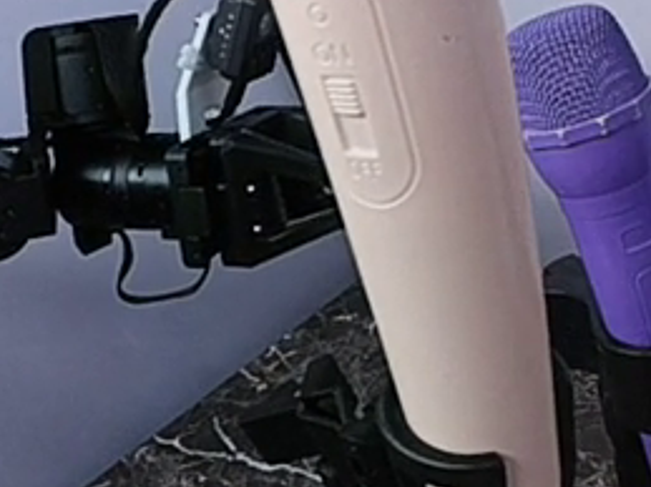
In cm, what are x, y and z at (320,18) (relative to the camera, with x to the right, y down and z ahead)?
(-0.1, -3.1, 11.7)

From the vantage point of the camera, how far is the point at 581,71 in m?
0.246

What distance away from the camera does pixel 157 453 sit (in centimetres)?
82.4

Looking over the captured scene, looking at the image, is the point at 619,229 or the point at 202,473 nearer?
the point at 619,229

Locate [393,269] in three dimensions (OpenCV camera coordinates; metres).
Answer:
(0.011, 0.004, 0.143)

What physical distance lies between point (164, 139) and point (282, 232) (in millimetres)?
87

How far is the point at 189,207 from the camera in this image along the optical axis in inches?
16.74

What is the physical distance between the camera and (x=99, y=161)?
0.472 m

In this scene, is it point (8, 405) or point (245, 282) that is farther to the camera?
point (245, 282)

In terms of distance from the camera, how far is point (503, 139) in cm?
13.1

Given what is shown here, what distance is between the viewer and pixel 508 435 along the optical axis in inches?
6.44

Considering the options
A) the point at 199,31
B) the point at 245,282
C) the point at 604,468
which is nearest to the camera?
the point at 199,31

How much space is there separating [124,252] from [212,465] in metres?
0.253

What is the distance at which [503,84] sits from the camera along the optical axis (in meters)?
0.128

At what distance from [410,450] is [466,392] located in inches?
0.82

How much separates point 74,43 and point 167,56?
0.449 metres

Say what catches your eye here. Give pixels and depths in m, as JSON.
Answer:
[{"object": "pink microphone", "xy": [388, 129], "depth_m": 0.125}]

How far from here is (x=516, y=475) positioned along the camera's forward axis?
0.169 metres
